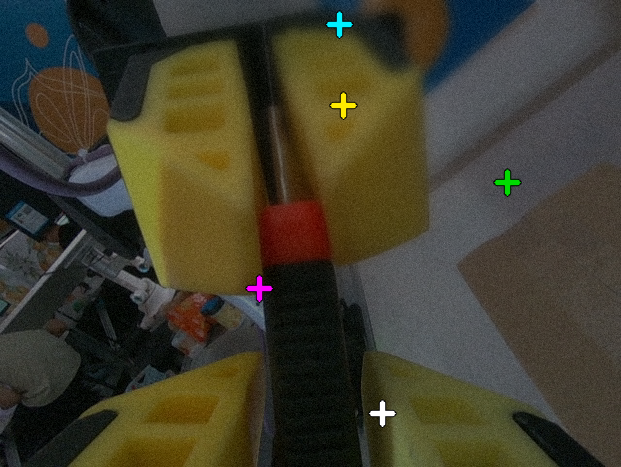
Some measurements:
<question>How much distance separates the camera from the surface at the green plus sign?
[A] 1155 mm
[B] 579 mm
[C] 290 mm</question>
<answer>[B]</answer>
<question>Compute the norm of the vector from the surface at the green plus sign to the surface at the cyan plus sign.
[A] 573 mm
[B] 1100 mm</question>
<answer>[A]</answer>
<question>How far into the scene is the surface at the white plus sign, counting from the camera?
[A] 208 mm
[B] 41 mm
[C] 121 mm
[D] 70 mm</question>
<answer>[D]</answer>
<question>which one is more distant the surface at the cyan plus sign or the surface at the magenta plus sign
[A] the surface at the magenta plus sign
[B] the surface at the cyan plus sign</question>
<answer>[B]</answer>
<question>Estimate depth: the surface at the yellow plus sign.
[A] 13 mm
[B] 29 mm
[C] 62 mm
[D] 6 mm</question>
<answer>[C]</answer>
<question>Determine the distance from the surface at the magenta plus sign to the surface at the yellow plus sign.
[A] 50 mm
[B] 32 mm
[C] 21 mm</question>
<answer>[B]</answer>
